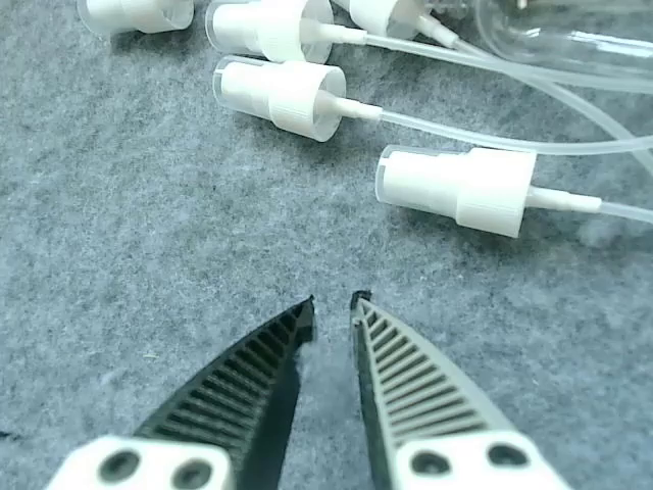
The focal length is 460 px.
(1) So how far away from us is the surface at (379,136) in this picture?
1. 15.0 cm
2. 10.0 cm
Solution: 1
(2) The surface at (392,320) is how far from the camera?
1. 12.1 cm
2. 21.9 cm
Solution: 1
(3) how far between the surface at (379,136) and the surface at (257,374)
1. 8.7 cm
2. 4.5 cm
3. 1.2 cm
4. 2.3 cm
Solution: 1
